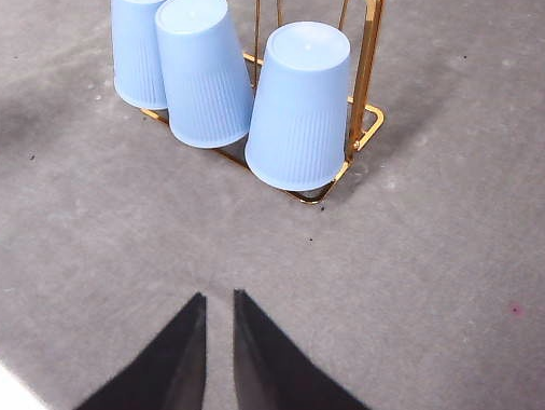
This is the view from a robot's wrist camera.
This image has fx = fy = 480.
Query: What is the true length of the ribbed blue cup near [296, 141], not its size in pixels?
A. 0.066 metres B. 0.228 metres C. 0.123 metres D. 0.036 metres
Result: C
